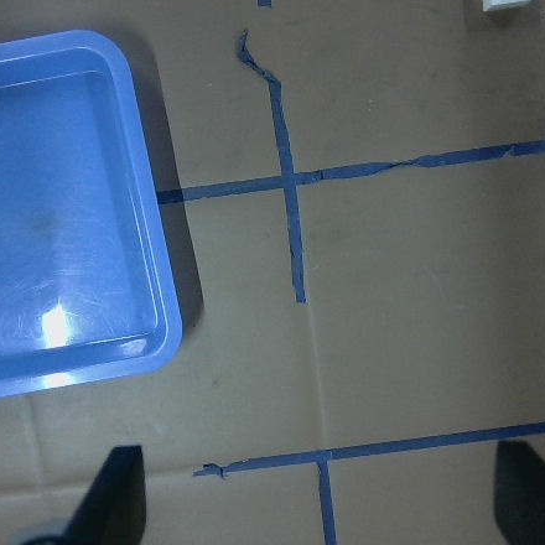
Query: find the forward offset of the blue tray @ (25, 278) from the fingertips along the tool axis
Measure in cm. Use a full sentence.
Result: To be level with the blue tray @ (25, 278), the gripper must still advance 31.8 cm.
Query: Could you tell me how far to the left or right the blue tray @ (25, 278) is from the fingers, in cm? Use a full sentence.
Result: The side offset from the fingertips to the blue tray @ (25, 278) works out to 21.9 cm left.
